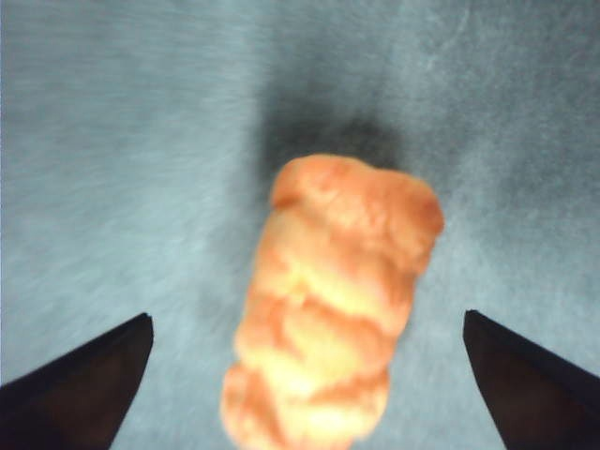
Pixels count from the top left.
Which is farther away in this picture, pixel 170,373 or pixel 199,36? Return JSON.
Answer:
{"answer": "pixel 170,373"}
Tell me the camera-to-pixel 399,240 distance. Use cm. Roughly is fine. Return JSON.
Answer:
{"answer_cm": 12}
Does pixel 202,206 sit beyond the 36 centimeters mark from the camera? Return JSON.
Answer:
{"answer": false}
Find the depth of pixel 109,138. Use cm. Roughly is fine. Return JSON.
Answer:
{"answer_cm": 18}
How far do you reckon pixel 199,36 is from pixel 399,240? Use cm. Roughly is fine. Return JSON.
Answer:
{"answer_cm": 11}
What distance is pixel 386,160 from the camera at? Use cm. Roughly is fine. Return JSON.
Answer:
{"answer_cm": 16}
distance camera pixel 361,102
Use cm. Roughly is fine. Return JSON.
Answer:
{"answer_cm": 16}
